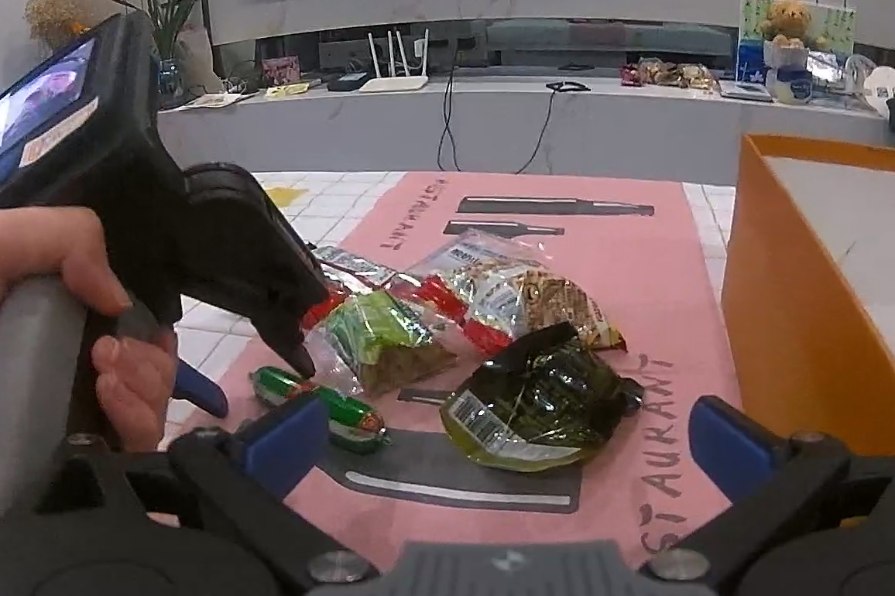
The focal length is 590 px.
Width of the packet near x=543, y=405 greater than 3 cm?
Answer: Yes
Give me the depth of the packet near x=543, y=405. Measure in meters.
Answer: That's 0.259 m.
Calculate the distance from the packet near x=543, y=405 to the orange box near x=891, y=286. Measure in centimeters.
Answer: Around 25.9 cm.
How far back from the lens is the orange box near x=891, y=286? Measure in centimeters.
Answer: Somewhere near 33.4 cm.
